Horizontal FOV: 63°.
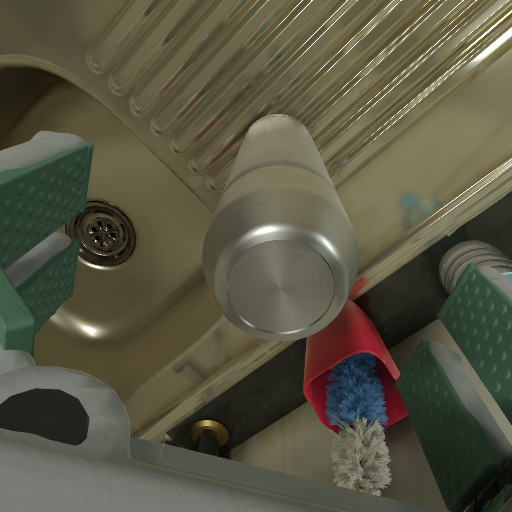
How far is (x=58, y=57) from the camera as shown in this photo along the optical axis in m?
0.36

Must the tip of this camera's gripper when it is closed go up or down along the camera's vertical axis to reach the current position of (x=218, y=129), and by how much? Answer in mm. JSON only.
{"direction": "up", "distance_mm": 123}

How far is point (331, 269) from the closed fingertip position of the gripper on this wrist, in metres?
0.03

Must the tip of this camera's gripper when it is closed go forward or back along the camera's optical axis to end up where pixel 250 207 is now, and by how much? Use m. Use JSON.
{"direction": "forward", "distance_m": 0.028}

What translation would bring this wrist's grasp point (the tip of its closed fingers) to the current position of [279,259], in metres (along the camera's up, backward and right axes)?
(0.006, -0.023, 0.006)

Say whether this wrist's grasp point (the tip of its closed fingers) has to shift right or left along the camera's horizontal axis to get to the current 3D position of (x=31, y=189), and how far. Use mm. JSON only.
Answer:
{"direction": "left", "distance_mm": 49}

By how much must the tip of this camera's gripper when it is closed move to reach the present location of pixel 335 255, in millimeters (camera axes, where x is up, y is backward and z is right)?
(7, -22, 26)

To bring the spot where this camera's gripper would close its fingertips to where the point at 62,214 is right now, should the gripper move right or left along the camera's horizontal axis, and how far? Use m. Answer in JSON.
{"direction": "left", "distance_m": 0.052}

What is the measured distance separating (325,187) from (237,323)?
7.1 centimetres

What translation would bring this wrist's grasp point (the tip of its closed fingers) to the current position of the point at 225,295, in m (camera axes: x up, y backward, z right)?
(-0.008, -0.030, -0.014)

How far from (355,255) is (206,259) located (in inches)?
2.36

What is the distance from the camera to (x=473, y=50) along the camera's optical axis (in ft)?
1.13

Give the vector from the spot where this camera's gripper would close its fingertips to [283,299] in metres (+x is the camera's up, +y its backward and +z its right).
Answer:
(-0.010, -0.030, 0.008)

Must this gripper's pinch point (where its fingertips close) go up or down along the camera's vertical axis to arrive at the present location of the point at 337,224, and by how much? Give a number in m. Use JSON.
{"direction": "up", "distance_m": 0.019}

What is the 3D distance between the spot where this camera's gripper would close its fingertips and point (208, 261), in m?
0.04

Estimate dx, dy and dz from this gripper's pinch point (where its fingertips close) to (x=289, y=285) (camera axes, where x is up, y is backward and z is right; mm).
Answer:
(-4, -28, 10)

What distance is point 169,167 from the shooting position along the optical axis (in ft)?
1.31

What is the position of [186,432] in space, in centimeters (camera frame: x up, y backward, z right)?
(-23.2, -54.6, -9.1)

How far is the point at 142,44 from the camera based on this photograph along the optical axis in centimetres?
35.1

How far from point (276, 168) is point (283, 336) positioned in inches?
2.97
